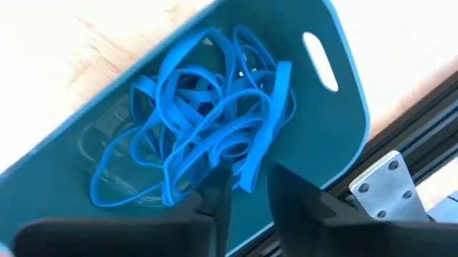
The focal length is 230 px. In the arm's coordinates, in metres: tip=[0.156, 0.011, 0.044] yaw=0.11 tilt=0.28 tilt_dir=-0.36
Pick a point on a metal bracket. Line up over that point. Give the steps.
Metal bracket: pixel (382, 188)
Spot straight below the gripper: (239, 145)
Gap right in the image ≈ 0.137 m
Gap up in the image ≈ -0.073 m
Image right, in the arm's axes = (cos(yaw), sin(yaw)) = (cos(0.11), sin(0.11)) = (0.994, 0.110)
Image up, in the arm's axes = (-sin(yaw), cos(yaw)) = (-0.110, 0.994)
Move = gap right × image right + gap up × image up = 0.137 × (0.994, 0.110) + (-0.073) × (-0.110, 0.994) = (0.144, -0.057) m
Target = tip + move = (0.156, 0.011) + (0.144, -0.057) = (0.300, -0.046) m
Distance to move = √(0.144² + (-0.057)²) = 0.155 m
Lined up to begin with (within 0.02 m)? 0.155 ≥ 0.02, so no
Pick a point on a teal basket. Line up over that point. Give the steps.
Teal basket: pixel (315, 147)
Spot straight below the gripper: (239, 145)
Gap right in the image ≈ 0.046 m
Gap up in the image ≈ -0.005 m
Image right, in the arm's axes = (cos(yaw), sin(yaw)) = (cos(0.11), sin(0.11)) = (0.994, 0.110)
Image up, in the arm's axes = (-sin(yaw), cos(yaw)) = (-0.110, 0.994)
Move = gap right × image right + gap up × image up = 0.046 × (0.994, 0.110) + (-0.005) × (-0.110, 0.994) = (0.046, 0.000) m
Target = tip + move = (0.156, 0.011) + (0.046, 0.000) = (0.202, 0.011) m
Distance to move = √(0.046² + 0.000²) = 0.046 m
Lined up to begin with (within 0.02 m)? 0.046 ≥ 0.02, so no
